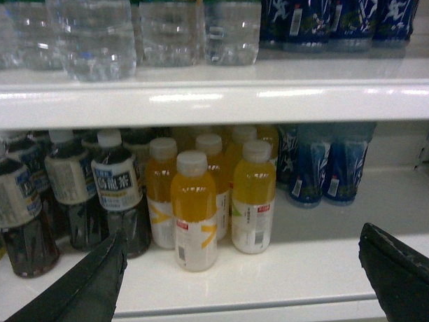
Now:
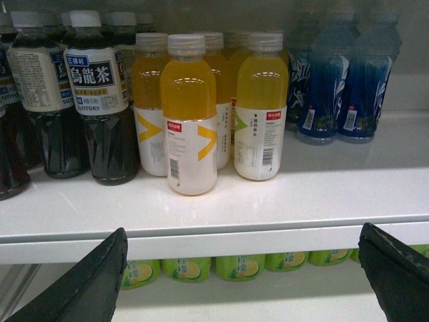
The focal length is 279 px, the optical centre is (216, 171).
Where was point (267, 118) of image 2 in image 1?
[258, 211]
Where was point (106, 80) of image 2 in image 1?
[126, 184]
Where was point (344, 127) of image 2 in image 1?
[328, 192]
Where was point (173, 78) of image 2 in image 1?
[181, 187]
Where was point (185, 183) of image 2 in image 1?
[190, 264]
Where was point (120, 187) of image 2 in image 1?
[135, 261]
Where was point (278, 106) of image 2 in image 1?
[267, 201]
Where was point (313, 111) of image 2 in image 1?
[300, 181]
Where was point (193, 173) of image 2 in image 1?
[197, 256]
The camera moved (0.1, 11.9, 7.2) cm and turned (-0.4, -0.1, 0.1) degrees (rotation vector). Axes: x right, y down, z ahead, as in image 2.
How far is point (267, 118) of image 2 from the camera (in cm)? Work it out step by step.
Match in image 1: (258, 211)
Lens distortion: small
Without the rotation = (258, 211) rotated by (0.4, 0.1, -0.1) degrees = (259, 209)
Shift in y = 209 − 118 = 91 px
Pixels from centre = 209 − 171 = 38 px
Depth = (focal length × move down − pixels from centre × move ahead) ÷ shift = (279 × 11.9 − 38 × 7.2) ÷ 91 = (3320.1 − 273.6) ÷ 91 = 3046.5 ÷ 91 = 33.5 cm
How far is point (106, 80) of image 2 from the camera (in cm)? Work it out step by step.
Match in image 1: (126, 184)
Lens distortion: small
Without the rotation = (126, 184) rotated by (0.4, 0.1, -0.1) degrees = (127, 182)
Shift in y = 182 − 80 = 102 px
Pixels from centre = 182 − 171 = 11 px
Depth = (focal length × move down − pixels from centre × move ahead) ÷ shift = (279 × 11.9 − 11 × 7.2) ÷ 102 = (3320.1 − 79.2) ÷ 102 = 3240.9 ÷ 102 = 31.8 cm
